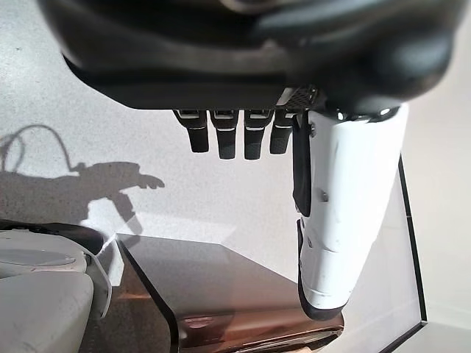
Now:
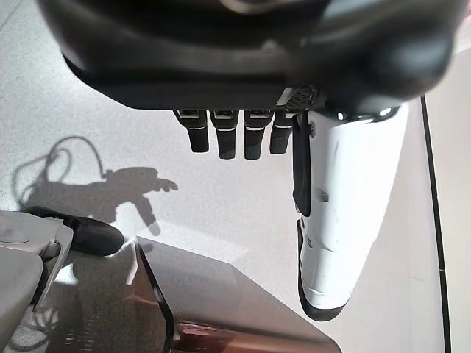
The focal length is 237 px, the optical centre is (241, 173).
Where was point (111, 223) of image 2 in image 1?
[84, 222]
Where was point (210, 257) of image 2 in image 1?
[199, 241]
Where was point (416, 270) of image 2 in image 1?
[388, 220]
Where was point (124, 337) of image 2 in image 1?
[123, 336]
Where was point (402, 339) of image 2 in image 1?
[383, 282]
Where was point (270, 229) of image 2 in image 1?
[254, 204]
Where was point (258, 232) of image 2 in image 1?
[243, 209]
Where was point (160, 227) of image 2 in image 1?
[141, 220]
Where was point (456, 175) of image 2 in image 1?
[417, 127]
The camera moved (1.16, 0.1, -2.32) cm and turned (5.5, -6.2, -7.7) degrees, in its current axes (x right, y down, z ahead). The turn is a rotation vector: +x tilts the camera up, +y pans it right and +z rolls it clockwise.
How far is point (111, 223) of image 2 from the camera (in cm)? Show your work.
Match in image 1: (84, 222)
Lens distortion: small
Corrected for the turn = (84, 222) rotated by (-5.5, 6.2, 7.7) degrees = (110, 223)
Shift in x = 110 - 111 = -1 px, too small to triangulate
Depth by eye ≈ 52.5 cm
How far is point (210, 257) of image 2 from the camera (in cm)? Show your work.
Match in image 1: (199, 241)
Lens distortion: small
Corrected for the turn = (199, 241) rotated by (-5.5, 6.2, 7.7) degrees = (214, 260)
Shift in x = 214 - 210 = 4 px, too small to triangulate
Depth by eye ≈ 63.8 cm
